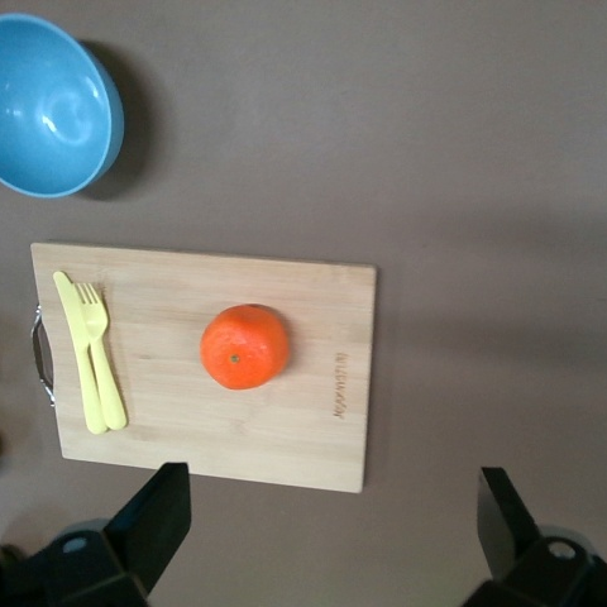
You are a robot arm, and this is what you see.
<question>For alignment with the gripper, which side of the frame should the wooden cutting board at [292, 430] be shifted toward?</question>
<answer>right</answer>
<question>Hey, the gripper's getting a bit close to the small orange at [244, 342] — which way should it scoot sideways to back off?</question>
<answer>right</answer>
